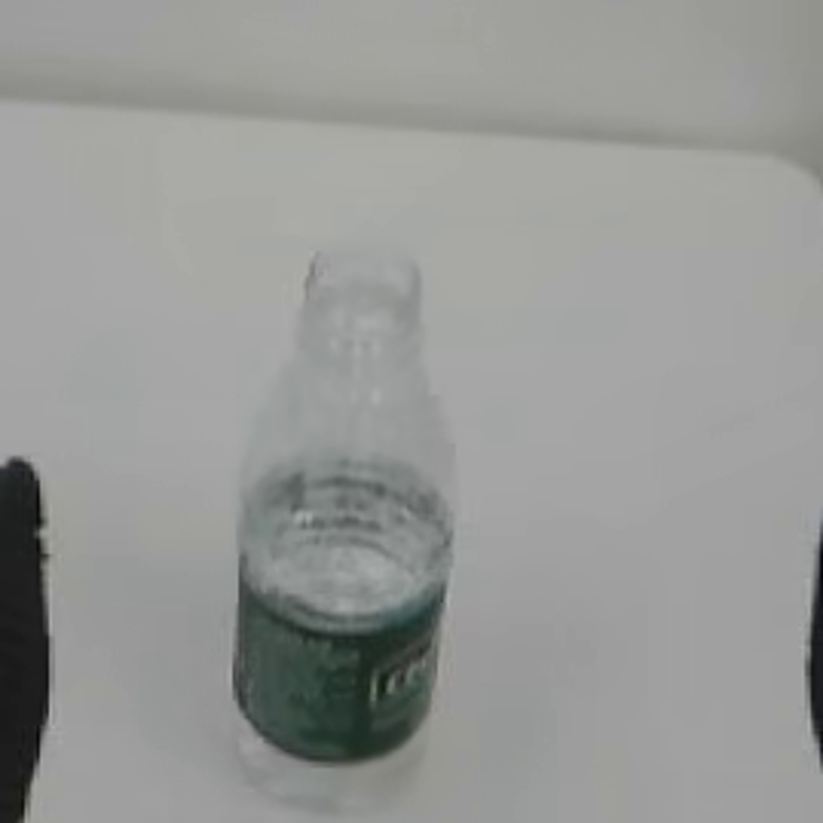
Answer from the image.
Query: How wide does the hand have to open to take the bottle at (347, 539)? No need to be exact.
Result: 59 millimeters
